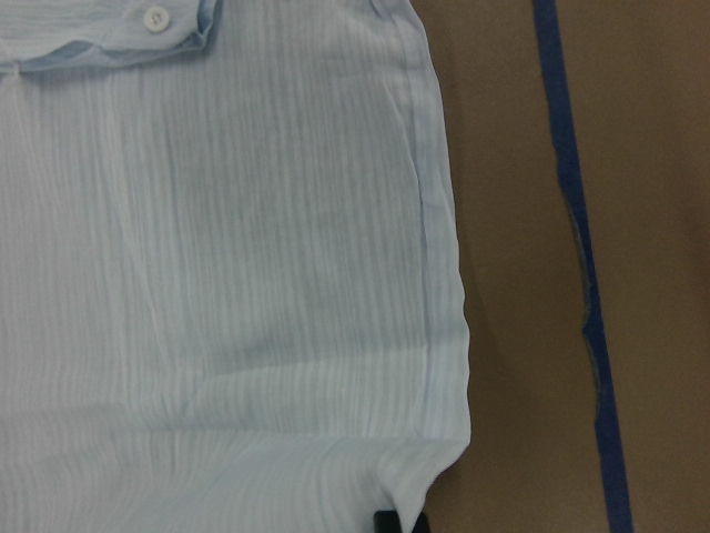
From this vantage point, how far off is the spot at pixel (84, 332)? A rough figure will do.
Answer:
255 mm
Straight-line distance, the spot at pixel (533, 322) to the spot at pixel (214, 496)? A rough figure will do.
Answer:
152 mm
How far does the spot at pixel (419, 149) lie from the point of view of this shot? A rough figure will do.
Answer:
229 mm
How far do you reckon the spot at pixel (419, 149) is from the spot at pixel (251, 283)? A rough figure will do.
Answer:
100 mm
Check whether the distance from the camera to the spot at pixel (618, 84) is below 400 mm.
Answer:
yes
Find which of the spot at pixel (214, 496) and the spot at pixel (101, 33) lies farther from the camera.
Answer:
the spot at pixel (101, 33)
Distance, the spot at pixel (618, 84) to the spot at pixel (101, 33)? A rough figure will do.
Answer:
243 mm
